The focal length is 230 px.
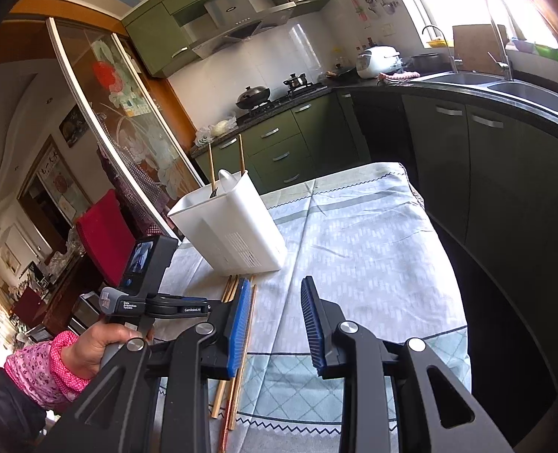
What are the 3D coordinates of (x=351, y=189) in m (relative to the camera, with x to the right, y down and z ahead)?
(0.149, -0.077, 0.451)

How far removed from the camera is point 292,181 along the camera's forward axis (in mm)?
1939

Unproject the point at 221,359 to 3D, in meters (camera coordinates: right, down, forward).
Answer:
(-0.019, 0.044, 0.065)

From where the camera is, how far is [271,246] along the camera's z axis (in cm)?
33.9

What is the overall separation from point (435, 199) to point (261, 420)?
3.844 ft

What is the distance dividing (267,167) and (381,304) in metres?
1.716

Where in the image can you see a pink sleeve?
(52, 371)

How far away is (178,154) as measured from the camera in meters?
1.542

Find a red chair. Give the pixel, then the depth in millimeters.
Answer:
(104, 233), 912 millimeters

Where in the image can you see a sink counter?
(516, 89)

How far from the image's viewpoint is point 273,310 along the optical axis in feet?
0.996

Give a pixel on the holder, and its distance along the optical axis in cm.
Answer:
[237,230], 31.5 cm

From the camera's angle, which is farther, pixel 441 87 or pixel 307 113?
pixel 307 113

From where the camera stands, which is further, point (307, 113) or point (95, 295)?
point (95, 295)

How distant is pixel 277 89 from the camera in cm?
195.1

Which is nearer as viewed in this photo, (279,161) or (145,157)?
(145,157)

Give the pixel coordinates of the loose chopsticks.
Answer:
(235,382)

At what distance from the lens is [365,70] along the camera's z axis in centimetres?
115.5

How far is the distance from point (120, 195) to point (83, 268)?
0.838m

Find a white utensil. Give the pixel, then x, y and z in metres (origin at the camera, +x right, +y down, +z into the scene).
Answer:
(227, 178), at (-0.076, -0.072, 0.329)

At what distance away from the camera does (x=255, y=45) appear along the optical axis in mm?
1687

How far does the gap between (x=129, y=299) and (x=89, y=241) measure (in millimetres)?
917

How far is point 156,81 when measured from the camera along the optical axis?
5.123 feet
